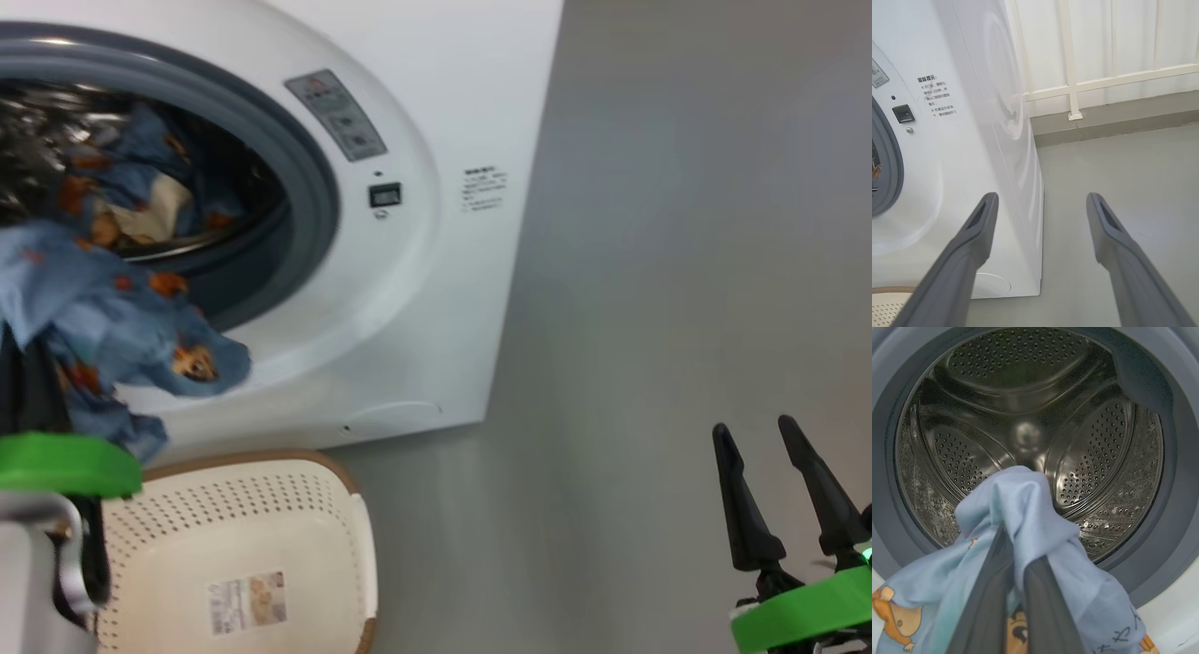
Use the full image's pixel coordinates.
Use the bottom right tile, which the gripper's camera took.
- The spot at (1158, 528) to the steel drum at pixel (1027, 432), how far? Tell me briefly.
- About 0.329 m, straight-line.
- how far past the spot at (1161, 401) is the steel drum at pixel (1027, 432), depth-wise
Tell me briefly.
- It's 0.302 m deeper.
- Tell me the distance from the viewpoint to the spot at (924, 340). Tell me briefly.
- Roughly 0.116 m from the viewpoint.
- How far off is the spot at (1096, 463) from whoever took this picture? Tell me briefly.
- Looks like 0.510 m.
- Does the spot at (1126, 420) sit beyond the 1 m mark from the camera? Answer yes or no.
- No.
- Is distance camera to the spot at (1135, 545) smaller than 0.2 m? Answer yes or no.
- No.
